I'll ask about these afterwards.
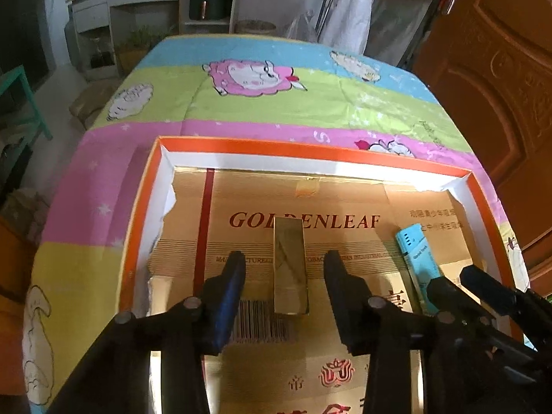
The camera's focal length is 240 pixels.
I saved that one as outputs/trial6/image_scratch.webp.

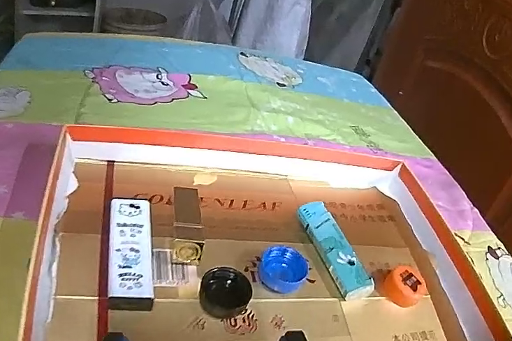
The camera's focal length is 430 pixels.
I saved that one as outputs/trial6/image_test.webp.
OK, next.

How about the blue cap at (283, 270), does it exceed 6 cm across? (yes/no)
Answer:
No
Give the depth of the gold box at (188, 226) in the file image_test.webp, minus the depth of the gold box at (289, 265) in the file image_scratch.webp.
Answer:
13.5 cm
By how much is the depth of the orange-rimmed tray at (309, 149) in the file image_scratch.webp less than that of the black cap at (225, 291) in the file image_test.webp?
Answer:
7.3 cm
